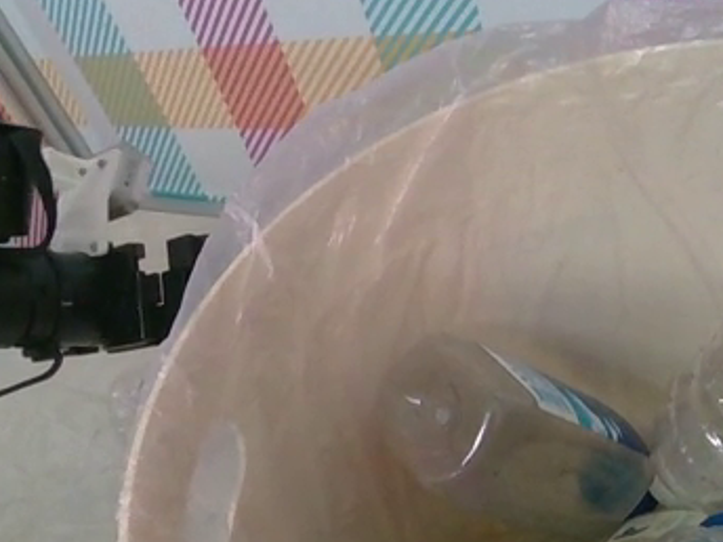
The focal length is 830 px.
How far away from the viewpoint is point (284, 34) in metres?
0.670

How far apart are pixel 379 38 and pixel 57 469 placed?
42.3 centimetres

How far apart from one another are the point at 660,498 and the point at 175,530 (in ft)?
0.726

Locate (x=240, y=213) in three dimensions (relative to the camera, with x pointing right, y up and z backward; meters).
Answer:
(-0.040, 0.019, -0.268)

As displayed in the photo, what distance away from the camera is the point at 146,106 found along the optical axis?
32.12 inches

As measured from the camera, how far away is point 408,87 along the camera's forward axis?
11.25 inches

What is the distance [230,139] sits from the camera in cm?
79.6

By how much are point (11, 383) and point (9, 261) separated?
1.210 ft

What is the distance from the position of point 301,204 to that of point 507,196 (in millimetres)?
81

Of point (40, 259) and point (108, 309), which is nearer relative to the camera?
point (40, 259)

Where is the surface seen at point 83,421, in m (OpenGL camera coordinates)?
(-0.235, -0.127, -0.670)

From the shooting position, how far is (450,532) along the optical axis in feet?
1.251

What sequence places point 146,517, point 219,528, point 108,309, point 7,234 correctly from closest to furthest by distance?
point 146,517
point 219,528
point 7,234
point 108,309

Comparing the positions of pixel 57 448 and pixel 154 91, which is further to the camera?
pixel 154 91

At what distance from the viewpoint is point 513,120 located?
294mm

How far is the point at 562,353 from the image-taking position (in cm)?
36.2

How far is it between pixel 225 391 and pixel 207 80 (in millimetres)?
545

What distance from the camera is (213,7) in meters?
0.682

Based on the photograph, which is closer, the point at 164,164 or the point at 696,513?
the point at 696,513

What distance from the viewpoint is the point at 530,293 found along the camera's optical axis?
341mm

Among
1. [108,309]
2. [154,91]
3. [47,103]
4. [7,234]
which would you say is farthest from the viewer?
[47,103]

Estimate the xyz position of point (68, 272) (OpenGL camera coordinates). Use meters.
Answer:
(-0.163, 0.000, -0.442)

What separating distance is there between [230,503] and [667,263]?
7.39 inches
